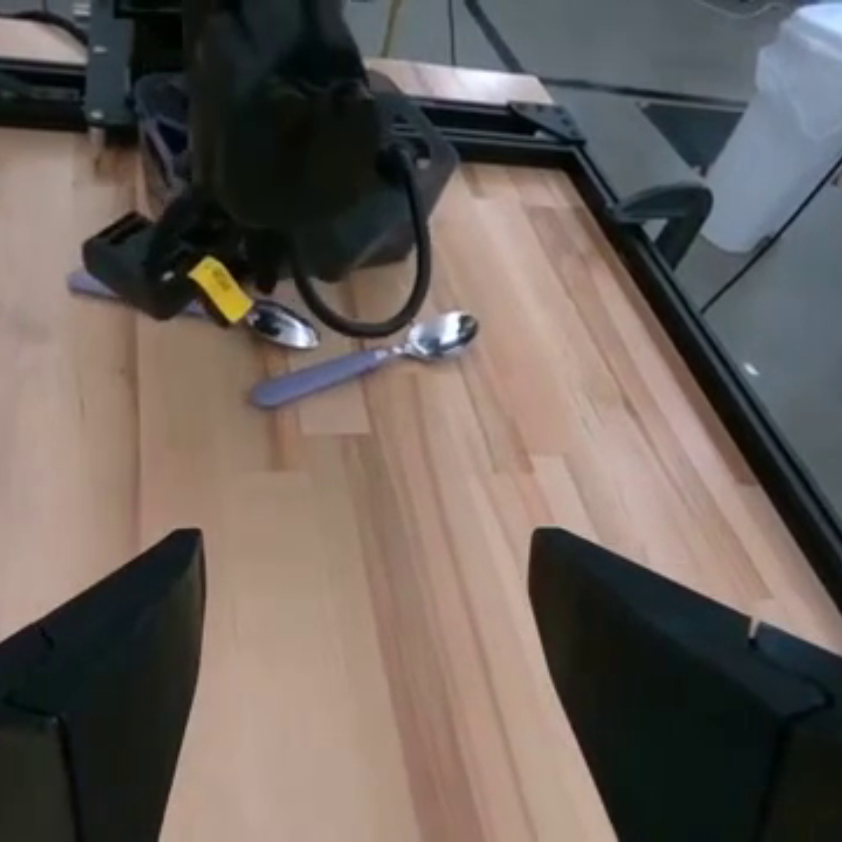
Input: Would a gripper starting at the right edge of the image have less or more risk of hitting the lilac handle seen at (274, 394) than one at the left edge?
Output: less
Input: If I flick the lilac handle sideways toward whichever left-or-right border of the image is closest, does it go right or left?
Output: left
